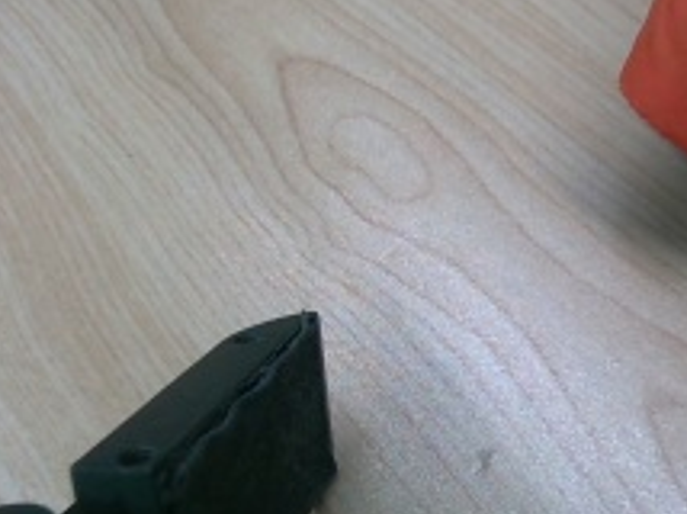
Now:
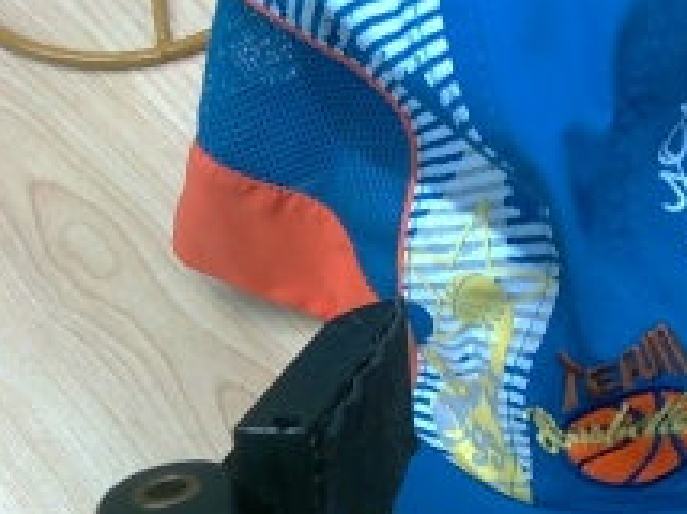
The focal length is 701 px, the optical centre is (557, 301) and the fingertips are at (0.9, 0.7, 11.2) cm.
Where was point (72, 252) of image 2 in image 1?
[349, 159]
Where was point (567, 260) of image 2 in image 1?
out of view
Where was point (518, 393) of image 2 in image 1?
out of view
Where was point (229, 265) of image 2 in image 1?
out of view
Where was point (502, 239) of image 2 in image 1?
out of view
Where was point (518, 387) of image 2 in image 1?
out of view
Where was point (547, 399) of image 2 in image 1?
out of view
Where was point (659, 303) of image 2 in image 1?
out of view
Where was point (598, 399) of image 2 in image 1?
out of view
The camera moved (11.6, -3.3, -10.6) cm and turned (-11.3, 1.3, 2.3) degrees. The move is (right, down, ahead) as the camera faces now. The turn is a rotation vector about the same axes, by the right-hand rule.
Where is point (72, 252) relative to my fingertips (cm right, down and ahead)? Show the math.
Same point in image 1: (349, 159)
Lens distortion: small
Corrected for the turn = (349, 159) rotated by (11.3, -1.3, -2.3) degrees = (309, 15)
Shift in x = 309 - 72 = 237 px
Pixels from centre = 309 - 557 = -248 px
Depth = (focal length * move right - pixels from centre * move ahead) / shift = (701 * 11.6 - (-248) * (-10.6)) / 237 = (8131.6 - 2628.8) / 237 = 5502.8 / 237 = 23.2 cm
Right of the camera ≈ -16.2 cm
Down from the camera ≈ -1.6 cm
From the fingertips = (right, down, depth) - fingertips = (-16.2, -1.6, 23.2) - (0.9, 0.7, 11.2) = (-17.1, -2.3, 12.0) cm
If I closed now, would that point be between the fingertips? no
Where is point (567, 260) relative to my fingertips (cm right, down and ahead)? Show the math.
Same point in image 1: out of view, so can't triangulate
Depth ≈ 13.0 cm
Right of the camera = (x - centre x) * depth / focal length = (567 - 557) * 13.0 / 701 = 0.2 cm
Down from the camera = (y - centre y) * depth / focal length = (260 - 301) * 13.0 / 701 = -0.8 cm
From the fingertips = (right, down, depth) - fingertips = (0.2, -0.8, 13.0) - (0.9, 0.7, 11.2) = (-0.7, -1.5, 1.8) cm
If I closed now, would that point be between the fingertips? no
